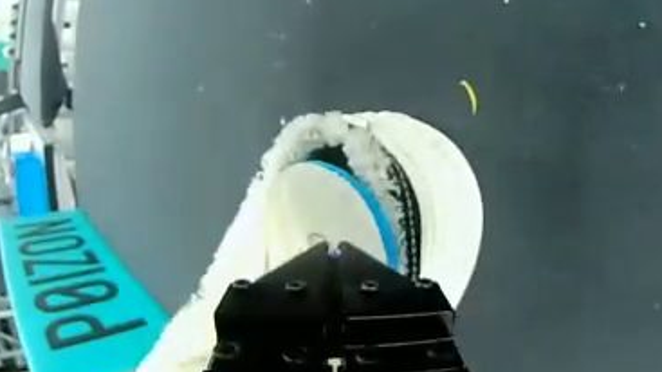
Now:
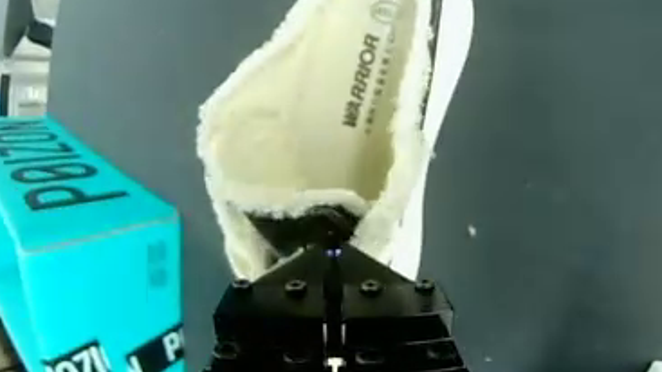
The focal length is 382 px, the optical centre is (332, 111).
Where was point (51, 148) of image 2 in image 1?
[76, 260]
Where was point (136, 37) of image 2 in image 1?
[133, 161]
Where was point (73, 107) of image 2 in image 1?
[96, 210]
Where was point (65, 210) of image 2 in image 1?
[83, 349]
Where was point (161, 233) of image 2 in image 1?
hidden
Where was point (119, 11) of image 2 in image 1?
[118, 127]
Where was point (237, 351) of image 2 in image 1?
on the gripper
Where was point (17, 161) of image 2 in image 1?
[41, 281]
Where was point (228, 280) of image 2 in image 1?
out of view
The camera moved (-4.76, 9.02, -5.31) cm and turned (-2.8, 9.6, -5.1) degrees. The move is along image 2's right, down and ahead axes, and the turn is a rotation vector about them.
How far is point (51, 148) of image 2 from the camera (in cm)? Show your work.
Match in image 1: (76, 260)
Lens distortion: too large to triangulate
Depth by eye ≈ 36.9 cm
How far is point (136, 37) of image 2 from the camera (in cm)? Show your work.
Match in image 1: (133, 161)
Lens distortion: too large to triangulate
Depth by eye ≈ 35.3 cm
